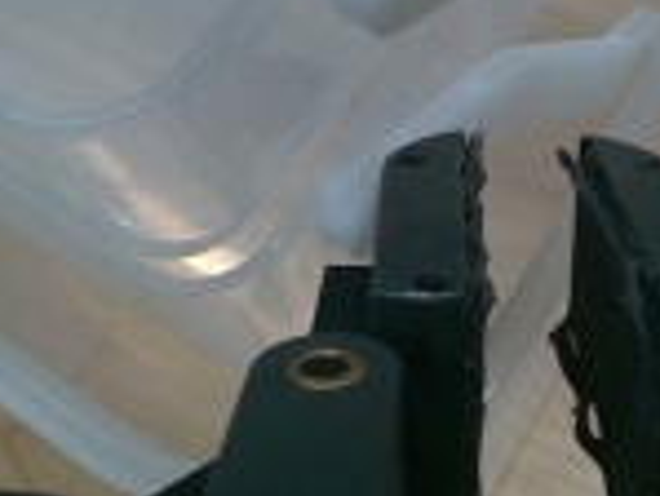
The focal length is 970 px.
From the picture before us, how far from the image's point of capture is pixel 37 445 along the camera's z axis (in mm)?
220

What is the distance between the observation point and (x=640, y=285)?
0.08m

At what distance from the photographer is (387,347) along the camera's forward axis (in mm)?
76

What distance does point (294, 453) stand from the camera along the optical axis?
0.07 meters

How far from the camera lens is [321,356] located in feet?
0.25

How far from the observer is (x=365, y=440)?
6.6cm

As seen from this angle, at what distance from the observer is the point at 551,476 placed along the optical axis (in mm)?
200

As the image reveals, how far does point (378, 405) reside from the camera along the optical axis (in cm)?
6.9

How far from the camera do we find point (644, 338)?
0.08 meters
